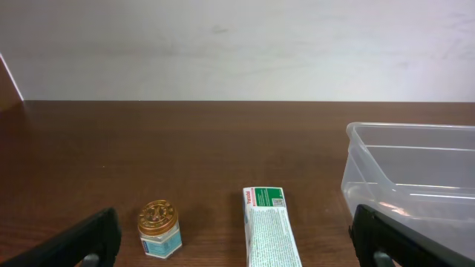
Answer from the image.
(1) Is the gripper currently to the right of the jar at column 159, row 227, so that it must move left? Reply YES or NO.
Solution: YES
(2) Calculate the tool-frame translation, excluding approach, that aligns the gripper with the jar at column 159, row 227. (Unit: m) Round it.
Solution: left 0.08 meters, down 0.11 meters
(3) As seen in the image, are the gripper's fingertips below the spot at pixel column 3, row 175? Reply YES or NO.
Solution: YES
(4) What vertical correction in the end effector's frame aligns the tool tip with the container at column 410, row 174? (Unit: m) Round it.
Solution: down 0.13 meters
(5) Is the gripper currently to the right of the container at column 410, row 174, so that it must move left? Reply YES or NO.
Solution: NO
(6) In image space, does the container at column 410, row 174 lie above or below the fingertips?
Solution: above
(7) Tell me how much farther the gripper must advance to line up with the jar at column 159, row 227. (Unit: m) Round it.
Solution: 0.10 meters
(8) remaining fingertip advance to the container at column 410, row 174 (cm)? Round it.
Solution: 21 centimeters
